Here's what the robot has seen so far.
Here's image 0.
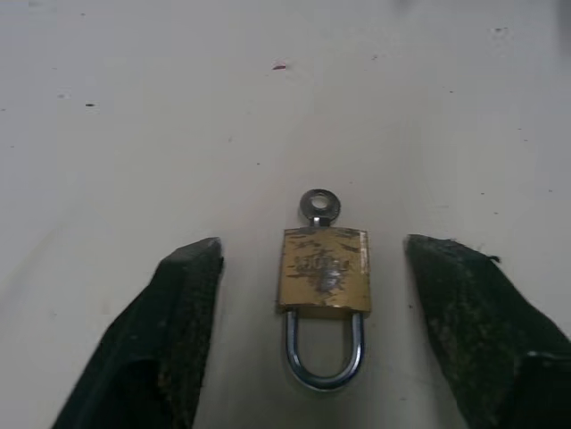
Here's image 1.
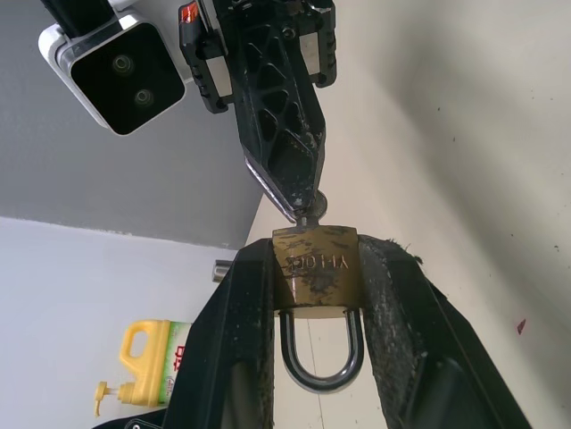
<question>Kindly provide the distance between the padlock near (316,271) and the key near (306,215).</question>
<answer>0.02 m</answer>
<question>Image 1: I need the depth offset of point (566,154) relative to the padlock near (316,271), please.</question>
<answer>0.05 m</answer>
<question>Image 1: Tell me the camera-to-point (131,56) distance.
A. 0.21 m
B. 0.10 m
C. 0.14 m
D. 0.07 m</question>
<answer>C</answer>
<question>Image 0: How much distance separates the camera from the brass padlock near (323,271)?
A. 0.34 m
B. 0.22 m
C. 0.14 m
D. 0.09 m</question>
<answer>D</answer>
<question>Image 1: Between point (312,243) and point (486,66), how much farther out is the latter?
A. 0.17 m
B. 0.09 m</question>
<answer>B</answer>
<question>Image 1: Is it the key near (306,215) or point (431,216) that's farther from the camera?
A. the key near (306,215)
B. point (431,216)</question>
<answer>B</answer>
